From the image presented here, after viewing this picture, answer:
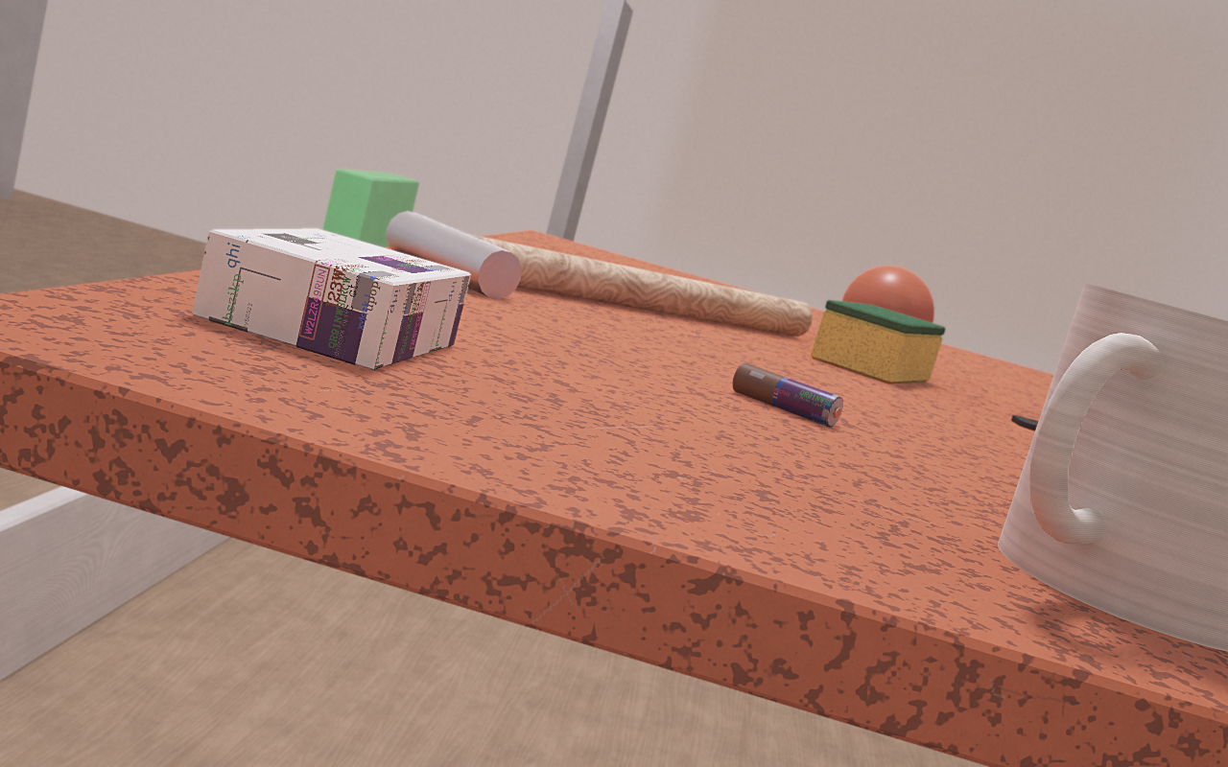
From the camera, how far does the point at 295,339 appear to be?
0.419 m

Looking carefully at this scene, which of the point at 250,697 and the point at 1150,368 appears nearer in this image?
the point at 1150,368

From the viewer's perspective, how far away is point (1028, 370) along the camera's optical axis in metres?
1.169

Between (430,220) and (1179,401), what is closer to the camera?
(1179,401)

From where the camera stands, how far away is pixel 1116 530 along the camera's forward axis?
358mm

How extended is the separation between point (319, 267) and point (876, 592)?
211mm

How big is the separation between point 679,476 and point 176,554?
1696 mm

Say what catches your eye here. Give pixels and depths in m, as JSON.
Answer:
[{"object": "sponge", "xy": [877, 342], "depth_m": 0.767}, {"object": "box", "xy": [330, 294], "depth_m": 0.415}]

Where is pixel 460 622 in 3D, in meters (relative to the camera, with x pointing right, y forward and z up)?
(-0.251, 2.040, -0.390)

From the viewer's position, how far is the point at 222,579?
1.958 m

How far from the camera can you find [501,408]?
0.411 m

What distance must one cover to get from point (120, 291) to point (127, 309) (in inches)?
1.08

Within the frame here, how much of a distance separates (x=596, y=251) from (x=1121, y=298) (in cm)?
84.7

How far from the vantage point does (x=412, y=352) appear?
450 millimetres

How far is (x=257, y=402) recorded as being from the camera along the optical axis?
339 mm

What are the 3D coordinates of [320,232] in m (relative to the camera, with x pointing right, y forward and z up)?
(-0.116, 0.494, 0.060)

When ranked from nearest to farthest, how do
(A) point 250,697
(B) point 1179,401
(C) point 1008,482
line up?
(B) point 1179,401 → (C) point 1008,482 → (A) point 250,697

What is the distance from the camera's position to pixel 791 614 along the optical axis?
11.97 inches
